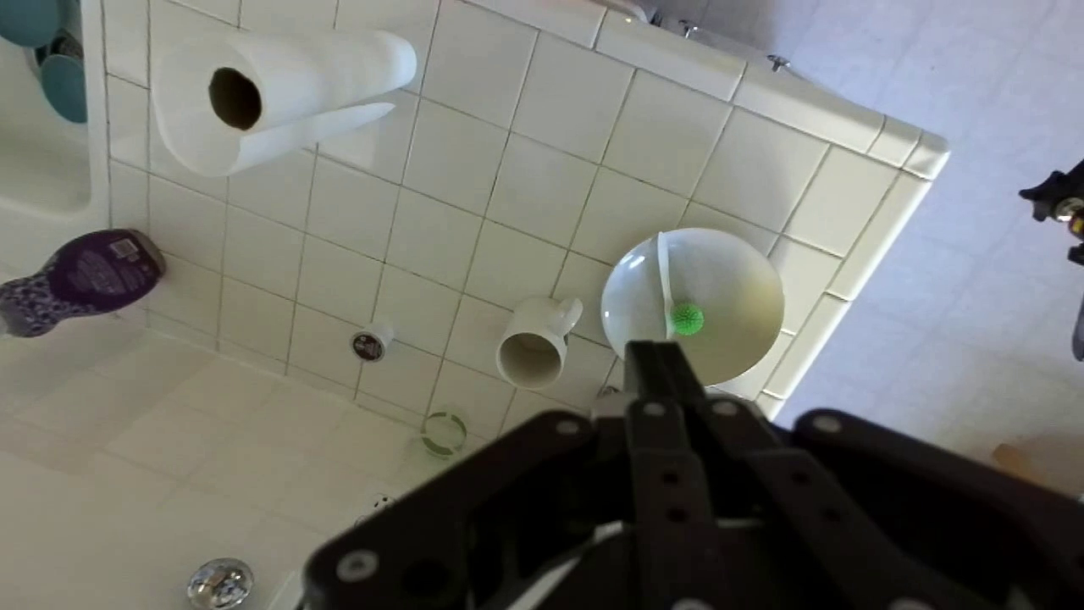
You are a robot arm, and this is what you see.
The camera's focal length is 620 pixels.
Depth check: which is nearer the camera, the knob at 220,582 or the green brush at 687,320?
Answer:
knob
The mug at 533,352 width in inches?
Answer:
3.1
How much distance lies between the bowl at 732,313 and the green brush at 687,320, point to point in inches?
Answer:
2.2
